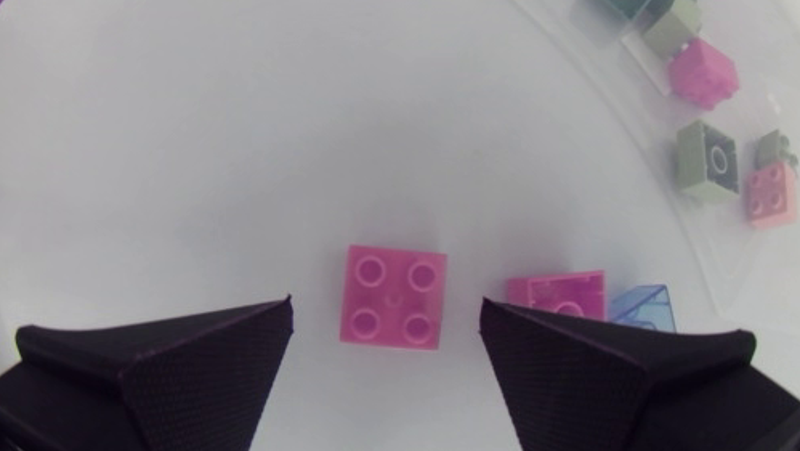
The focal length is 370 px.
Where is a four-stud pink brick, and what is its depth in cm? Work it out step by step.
Location: (395, 297)
Endpoints: (343, 293), (443, 303)
Span in the image = √((443 - 343)² + (303 - 293)²) = 100 px
True span ≈ 3.1 cm
Depth = focal length × true span / span in the image = 370 × 3.1 / 100 = 11.5 cm
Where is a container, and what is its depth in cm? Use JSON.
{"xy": [568, 44], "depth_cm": 15.0}
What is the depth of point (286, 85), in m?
0.143
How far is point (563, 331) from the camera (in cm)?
6.6
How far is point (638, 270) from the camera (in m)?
0.132
